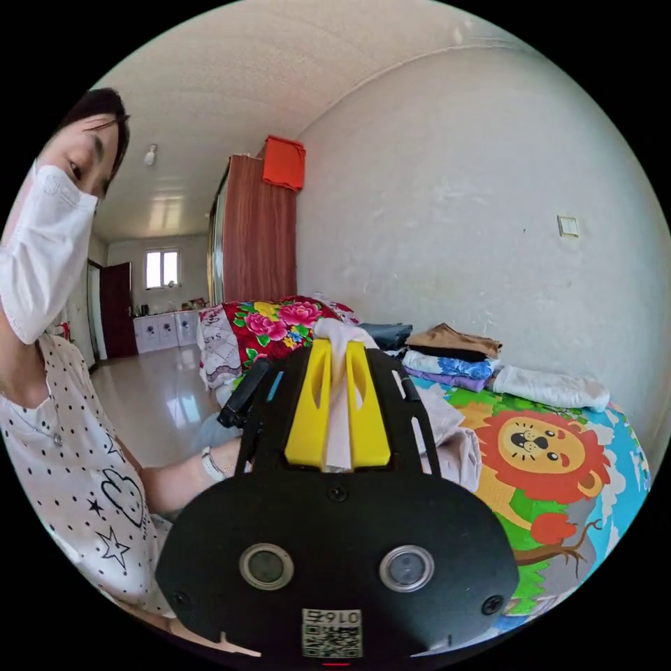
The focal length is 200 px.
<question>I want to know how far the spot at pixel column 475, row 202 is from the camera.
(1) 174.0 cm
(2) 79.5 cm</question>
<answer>2</answer>
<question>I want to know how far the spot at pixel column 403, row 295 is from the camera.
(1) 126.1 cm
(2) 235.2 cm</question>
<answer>1</answer>
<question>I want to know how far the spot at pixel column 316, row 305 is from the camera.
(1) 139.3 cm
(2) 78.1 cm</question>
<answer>1</answer>
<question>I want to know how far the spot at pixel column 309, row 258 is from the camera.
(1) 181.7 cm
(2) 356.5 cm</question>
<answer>1</answer>
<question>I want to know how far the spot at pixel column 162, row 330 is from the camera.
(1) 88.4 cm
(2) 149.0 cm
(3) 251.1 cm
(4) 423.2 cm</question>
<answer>3</answer>
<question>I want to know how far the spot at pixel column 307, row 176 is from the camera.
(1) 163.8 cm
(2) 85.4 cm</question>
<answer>1</answer>
